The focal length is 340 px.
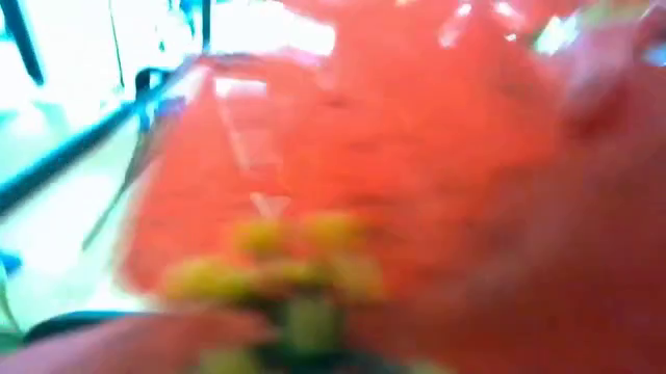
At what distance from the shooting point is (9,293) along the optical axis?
33.3 centimetres

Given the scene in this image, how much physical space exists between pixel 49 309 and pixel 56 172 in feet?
0.703

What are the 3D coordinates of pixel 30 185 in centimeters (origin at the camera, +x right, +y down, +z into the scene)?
(-39.5, -0.6, 43.0)

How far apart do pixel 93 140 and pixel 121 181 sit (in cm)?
10.8

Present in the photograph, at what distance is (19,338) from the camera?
12.03 inches

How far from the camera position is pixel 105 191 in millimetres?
457

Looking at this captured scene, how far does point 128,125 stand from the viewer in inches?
22.60

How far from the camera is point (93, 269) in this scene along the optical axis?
37.3cm

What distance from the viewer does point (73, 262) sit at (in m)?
0.373

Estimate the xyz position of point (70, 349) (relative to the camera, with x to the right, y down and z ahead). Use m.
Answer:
(-0.028, 0.017, 0.035)

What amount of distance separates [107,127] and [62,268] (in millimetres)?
281

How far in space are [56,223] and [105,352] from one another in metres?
0.481

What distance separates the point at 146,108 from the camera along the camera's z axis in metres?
0.622

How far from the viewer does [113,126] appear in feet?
1.842

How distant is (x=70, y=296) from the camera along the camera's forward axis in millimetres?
345

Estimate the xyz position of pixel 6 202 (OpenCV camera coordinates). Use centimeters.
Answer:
(-40.0, 1.5, 40.5)
